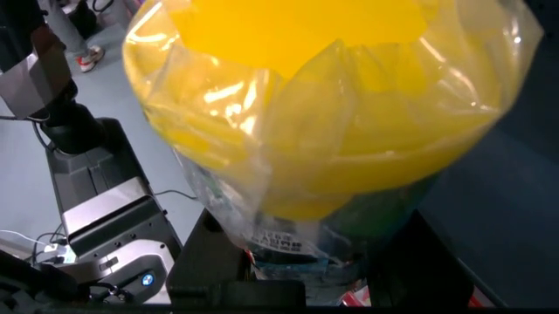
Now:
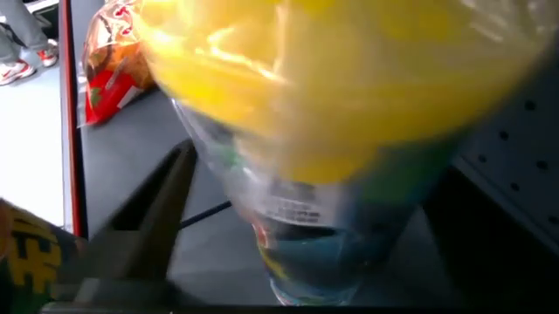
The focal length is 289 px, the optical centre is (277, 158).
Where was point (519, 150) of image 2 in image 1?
out of view
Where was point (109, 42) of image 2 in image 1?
out of view
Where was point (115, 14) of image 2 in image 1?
out of view
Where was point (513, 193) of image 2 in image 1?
out of view
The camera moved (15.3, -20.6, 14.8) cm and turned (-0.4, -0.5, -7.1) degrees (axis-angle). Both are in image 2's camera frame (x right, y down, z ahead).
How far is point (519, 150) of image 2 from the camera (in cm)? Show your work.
Match in image 1: out of view, so can't triangulate
Depth by eye: about 17.0 cm
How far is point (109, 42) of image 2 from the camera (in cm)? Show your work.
Match in image 1: out of view, so can't triangulate
Depth by eye: about 30.0 cm
